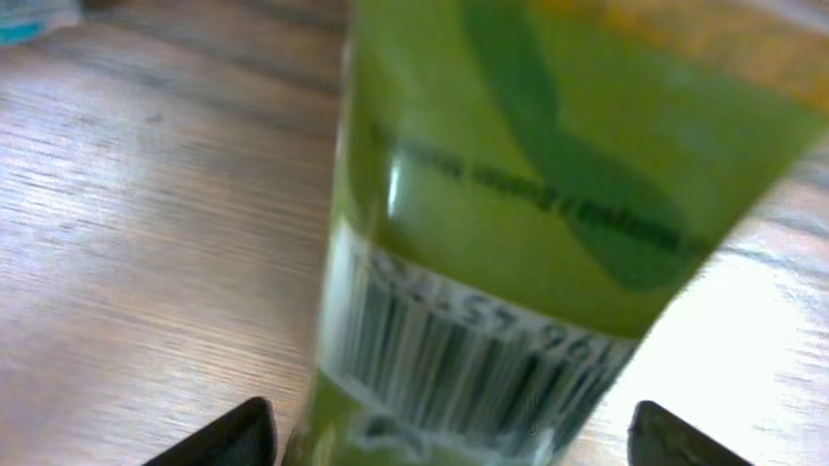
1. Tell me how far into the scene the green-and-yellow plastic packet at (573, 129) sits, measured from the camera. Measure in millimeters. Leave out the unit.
75
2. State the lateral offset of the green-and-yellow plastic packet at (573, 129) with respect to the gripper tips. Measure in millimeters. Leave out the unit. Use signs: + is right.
+20
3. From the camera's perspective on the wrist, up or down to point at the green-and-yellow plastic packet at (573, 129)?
up
